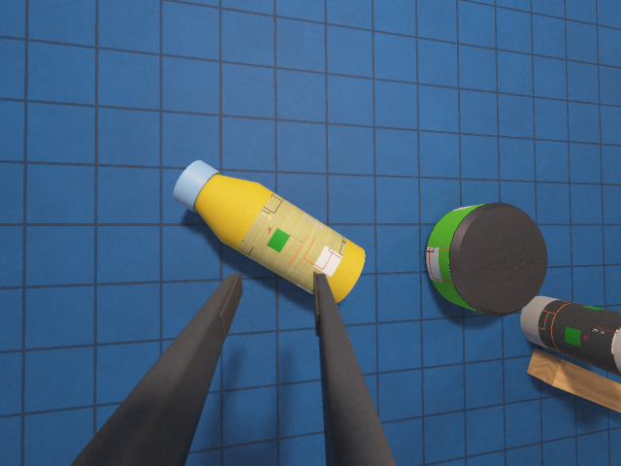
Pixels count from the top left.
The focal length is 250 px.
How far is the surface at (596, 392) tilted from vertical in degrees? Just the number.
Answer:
90
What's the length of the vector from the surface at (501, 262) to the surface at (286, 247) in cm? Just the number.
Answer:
15.7
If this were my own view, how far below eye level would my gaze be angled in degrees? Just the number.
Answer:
80
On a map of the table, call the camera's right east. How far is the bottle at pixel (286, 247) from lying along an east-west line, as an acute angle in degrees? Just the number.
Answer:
31
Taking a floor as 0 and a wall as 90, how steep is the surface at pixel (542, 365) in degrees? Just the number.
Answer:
90
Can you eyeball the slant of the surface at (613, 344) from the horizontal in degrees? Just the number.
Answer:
89
